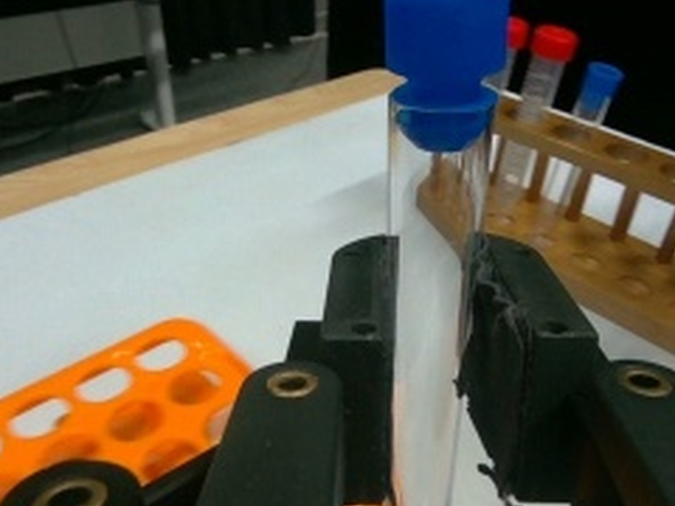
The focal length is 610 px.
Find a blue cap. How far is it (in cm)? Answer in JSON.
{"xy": [445, 9], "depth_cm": 6.1}
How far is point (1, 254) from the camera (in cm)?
35.0
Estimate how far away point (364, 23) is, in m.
1.431
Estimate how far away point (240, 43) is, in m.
2.388
